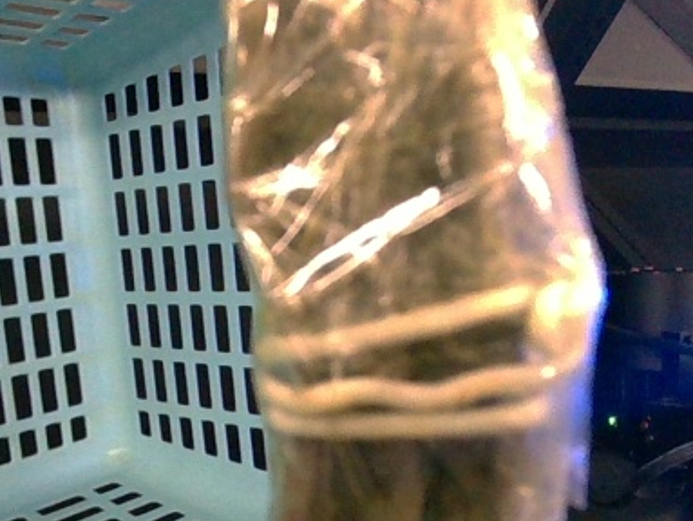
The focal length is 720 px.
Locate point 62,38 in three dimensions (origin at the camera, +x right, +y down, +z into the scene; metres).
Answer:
(-0.114, -0.089, 0.289)

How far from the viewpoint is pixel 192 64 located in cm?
27.5

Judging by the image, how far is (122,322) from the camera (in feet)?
1.09

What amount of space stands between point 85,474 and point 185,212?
14.1 cm

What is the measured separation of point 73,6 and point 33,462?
0.20 m

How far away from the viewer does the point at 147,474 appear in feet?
1.07

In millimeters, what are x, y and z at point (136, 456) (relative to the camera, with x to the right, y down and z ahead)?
(-101, 94, 334)

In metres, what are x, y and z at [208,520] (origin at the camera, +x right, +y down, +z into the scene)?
(-0.057, 0.108, 0.289)

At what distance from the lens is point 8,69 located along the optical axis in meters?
0.30

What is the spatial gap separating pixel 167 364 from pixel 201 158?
9.7 cm

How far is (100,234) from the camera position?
0.33 metres

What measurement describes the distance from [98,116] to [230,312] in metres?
0.11

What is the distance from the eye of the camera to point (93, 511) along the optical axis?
0.30 metres

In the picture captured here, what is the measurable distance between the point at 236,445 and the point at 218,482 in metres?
0.02

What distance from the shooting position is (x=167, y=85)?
0.29 metres

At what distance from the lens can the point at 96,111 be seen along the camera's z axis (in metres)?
0.32

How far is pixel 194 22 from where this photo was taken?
10.66 inches

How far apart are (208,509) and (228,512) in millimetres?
11
